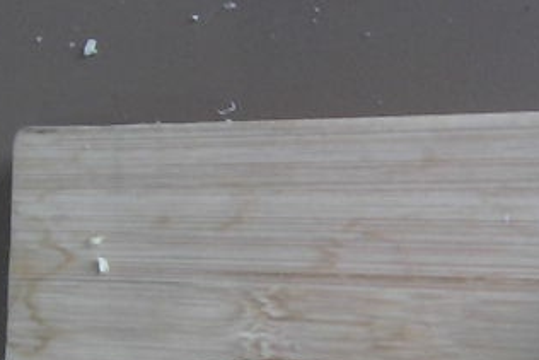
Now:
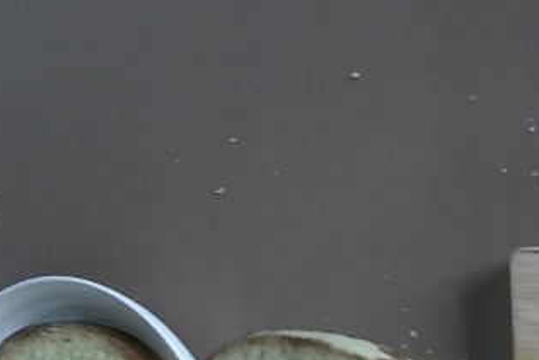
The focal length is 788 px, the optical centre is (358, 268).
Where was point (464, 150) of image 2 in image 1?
out of view
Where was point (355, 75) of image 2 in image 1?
out of view
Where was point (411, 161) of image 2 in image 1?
out of view
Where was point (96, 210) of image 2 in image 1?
out of view
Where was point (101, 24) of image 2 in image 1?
out of view
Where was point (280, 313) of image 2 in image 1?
out of view
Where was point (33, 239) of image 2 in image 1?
out of view
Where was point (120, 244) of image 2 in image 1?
out of view
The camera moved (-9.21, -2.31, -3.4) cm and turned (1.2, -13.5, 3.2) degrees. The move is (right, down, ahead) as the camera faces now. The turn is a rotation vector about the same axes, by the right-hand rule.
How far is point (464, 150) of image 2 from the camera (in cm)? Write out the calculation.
Same point in image 1: out of view, so can't triangulate
Depth ≈ 29.0 cm
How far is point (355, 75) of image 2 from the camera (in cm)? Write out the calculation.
Same point in image 1: out of view, so can't triangulate
Depth ≈ 31.4 cm
